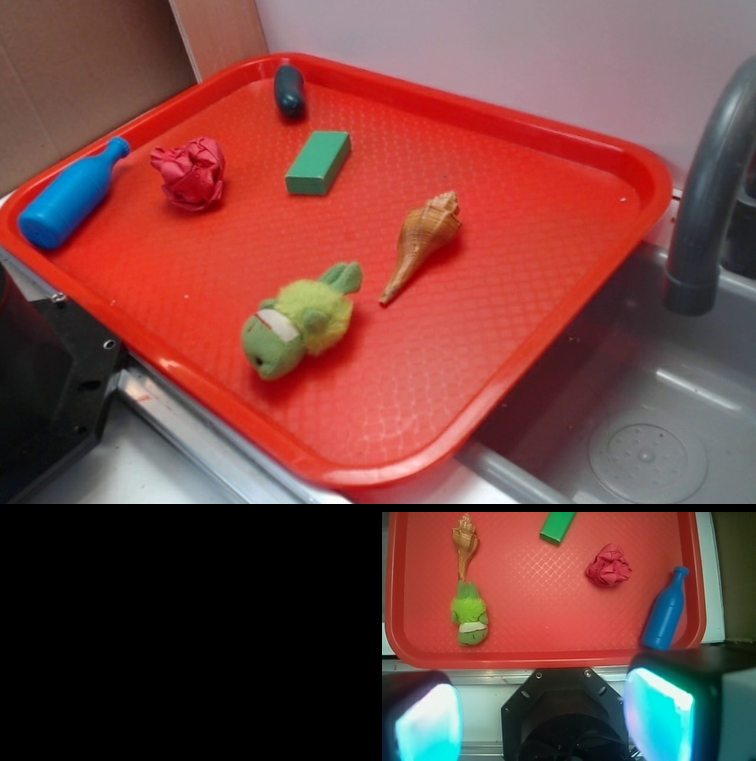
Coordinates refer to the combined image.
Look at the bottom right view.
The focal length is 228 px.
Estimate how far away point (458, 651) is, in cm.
29.4
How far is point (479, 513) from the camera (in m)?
0.31
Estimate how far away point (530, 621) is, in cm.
29.9
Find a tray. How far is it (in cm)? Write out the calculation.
Position in the image: (405, 561)
Endpoints: (388, 557), (699, 552)
Apparent span = √((699 - 388)² + (557 - 552)²) = 311 px
True span ≈ 41.3 cm
Depth = focal length × true span / apparent span = 228 × 41.3 / 311 = 30.3 cm
